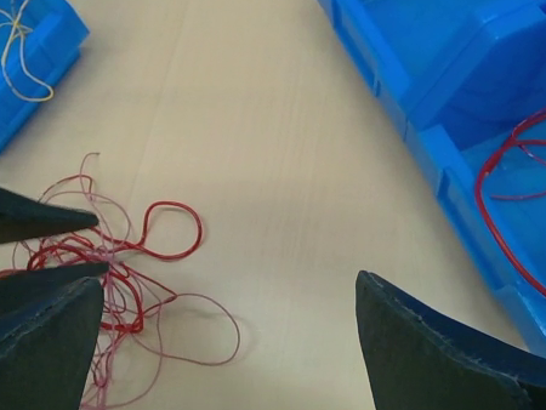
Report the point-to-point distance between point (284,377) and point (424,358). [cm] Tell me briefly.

A straight line from point (284,377) to point (424,358) would be 21.9 centimeters long.

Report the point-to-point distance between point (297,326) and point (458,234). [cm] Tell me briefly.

A straight line from point (297,326) to point (458,234) would be 11.3 centimeters long.

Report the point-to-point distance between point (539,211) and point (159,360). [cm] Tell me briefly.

A straight line from point (539,211) to point (159,360) would be 26.2 centimeters long.

